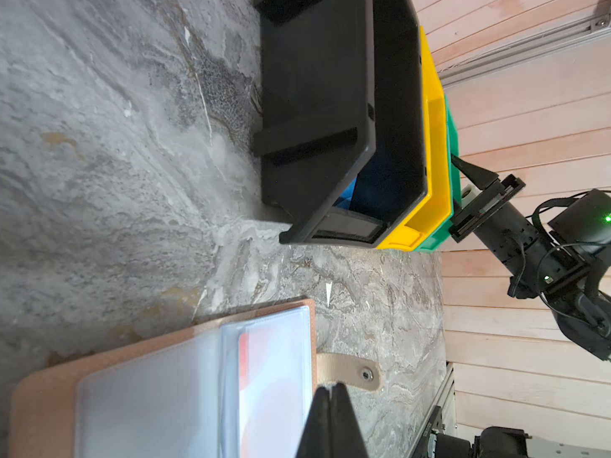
[request] How far would I have to move to get from the point at (508, 385) to the point at (403, 145) in a straight line (centimetres)? Number only.
[reply] 73.2
[request] How far would I have to move to get from the point at (183, 70) to the point at (214, 22) in a straight line (centimetres)? Number only.
[reply] 3.9
[request] How far would I have to move to get from the point at (578, 305) to the point at (69, 133) in a straight line (centimetres)? Number only.
[reply] 43.7
[request] Need depth of the point at (403, 145) from the camera. Answer in centimetres. Number only.
[reply] 23.4
